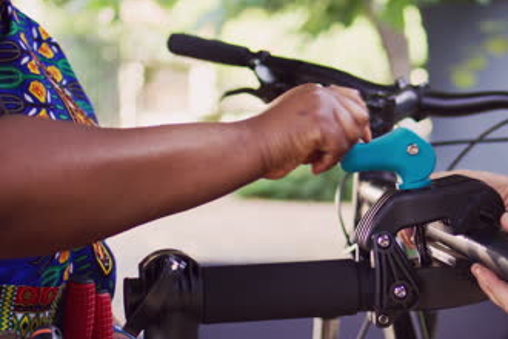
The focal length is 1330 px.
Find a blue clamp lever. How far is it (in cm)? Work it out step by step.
Location: (394, 157)
Opposite edges: (345, 154), (434, 161)
Apparent size = √((434 - 345)² + (161 - 154)²) = 89 px
Physical size ≈ 9.2 cm
Distance = focal length · physical size / apparent size = 1330 · 9.2 / 89 = 137.5 cm
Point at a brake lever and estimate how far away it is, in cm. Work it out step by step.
Location: (260, 91)
Opposite edges: (220, 97), (291, 87)
Apparent size = √((291 - 220)² + (97 - 87)²) = 72 px
Physical size ≈ 9.8 cm
Distance = focal length · physical size / apparent size = 1330 · 9.8 / 72 = 181.0 cm
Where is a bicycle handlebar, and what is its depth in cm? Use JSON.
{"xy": [371, 93], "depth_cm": 178.3}
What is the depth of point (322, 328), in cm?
190.4
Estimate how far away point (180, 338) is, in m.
1.304
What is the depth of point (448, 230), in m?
1.406
